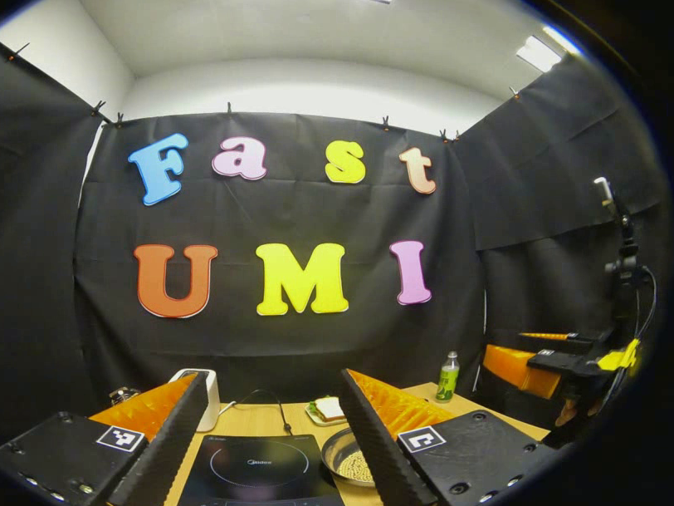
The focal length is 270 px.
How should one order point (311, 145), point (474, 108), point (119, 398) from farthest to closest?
point (474, 108)
point (311, 145)
point (119, 398)

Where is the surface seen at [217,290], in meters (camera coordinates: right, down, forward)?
(-0.416, 0.150, 0.851)

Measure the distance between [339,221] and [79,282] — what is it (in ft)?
3.510

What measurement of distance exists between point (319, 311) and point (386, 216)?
526 mm

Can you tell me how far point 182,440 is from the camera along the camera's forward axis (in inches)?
2.85

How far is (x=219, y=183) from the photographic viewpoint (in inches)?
37.24

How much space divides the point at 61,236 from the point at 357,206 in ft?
3.935

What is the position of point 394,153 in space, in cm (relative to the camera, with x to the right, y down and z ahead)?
(31.1, -56.2, 123.7)

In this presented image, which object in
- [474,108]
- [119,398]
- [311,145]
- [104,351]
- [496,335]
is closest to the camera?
[119,398]

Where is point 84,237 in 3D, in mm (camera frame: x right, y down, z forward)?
(-930, -80, 655)

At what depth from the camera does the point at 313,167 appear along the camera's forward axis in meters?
1.105

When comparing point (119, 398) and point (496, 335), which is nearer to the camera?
point (119, 398)

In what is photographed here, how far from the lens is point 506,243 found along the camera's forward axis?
104.7cm

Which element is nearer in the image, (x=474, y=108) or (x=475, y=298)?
(x=475, y=298)

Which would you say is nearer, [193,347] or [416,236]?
[193,347]

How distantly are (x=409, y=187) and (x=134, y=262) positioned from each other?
122.3 centimetres

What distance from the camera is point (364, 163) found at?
3.898 ft

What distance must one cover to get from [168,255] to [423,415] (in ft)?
3.166

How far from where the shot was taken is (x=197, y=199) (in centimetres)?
90.3

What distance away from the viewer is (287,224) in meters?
1.008

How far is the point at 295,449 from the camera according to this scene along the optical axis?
0.423m

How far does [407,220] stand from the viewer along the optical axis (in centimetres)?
115.4

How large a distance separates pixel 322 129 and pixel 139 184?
2.940 ft
